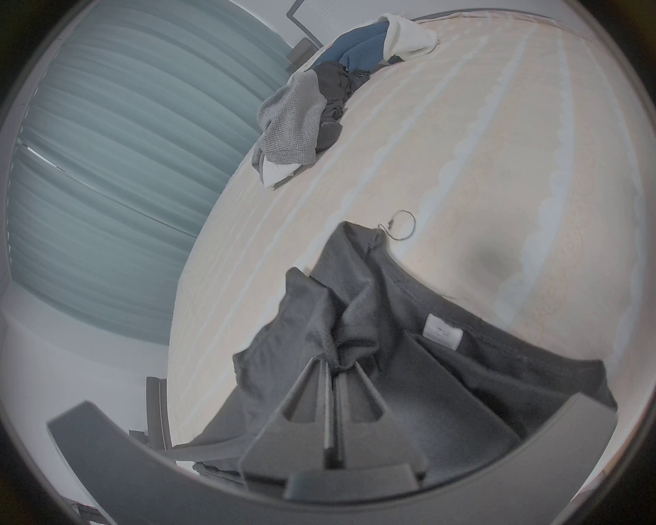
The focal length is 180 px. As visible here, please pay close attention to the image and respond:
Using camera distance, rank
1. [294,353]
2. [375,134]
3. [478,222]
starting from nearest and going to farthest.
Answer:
[478,222], [294,353], [375,134]

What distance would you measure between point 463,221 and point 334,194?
132mm

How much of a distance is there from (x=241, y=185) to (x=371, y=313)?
0.651 m

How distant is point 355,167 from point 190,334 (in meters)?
0.583

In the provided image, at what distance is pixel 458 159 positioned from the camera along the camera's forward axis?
0.107m

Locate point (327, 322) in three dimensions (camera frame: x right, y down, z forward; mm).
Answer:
(0, 39, 114)

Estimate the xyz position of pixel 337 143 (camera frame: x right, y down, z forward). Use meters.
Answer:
(0.014, -0.176, 0.230)

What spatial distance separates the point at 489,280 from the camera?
0.076 meters

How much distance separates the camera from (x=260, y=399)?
0.440 ft

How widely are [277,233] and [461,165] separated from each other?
0.725 feet

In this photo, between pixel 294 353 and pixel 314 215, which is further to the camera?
pixel 314 215

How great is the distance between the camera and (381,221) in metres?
0.137

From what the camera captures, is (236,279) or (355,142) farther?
(236,279)

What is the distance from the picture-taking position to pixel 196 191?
111.3 centimetres

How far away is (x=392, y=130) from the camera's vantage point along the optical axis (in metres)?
0.165

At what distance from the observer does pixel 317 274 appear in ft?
0.478

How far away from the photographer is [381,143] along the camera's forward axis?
168 mm

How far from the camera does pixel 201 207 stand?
119.8cm

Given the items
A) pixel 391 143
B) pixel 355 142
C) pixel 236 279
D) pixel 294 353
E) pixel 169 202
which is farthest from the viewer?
pixel 169 202

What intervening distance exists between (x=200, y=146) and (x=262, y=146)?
4.185 ft

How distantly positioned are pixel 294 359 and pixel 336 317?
0.054 meters

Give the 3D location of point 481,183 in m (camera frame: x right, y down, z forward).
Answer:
(0.107, -0.055, 0.092)

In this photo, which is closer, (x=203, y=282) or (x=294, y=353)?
(x=294, y=353)
